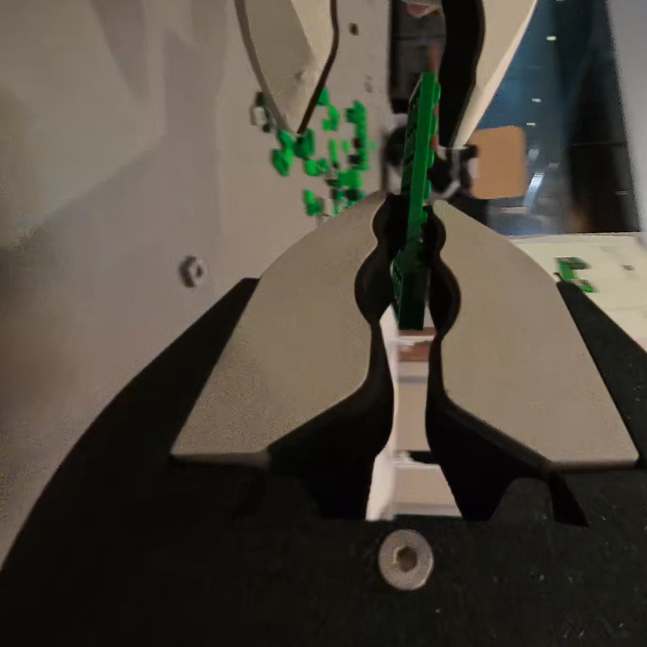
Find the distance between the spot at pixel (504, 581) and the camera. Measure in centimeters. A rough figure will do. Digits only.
5
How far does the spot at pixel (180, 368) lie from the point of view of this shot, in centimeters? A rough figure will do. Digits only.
8
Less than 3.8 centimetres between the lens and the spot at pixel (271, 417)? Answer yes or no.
No.
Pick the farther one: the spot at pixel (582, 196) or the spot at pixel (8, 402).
spot at pixel (582, 196)
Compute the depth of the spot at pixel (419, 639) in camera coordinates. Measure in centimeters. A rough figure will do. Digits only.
5
